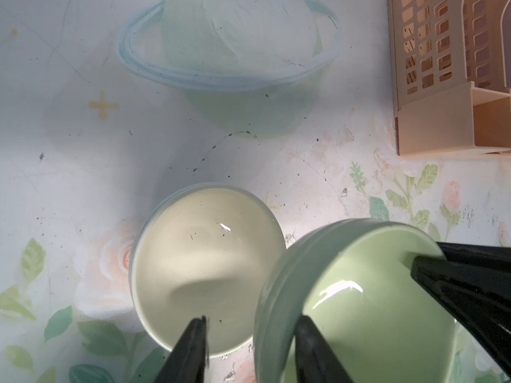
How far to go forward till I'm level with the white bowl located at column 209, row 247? Roughly 13.0 centimetres ahead of the tips.
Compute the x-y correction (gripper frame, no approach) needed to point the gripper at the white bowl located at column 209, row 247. Move the gripper 4.0 centimetres left and 8.1 centimetres down.
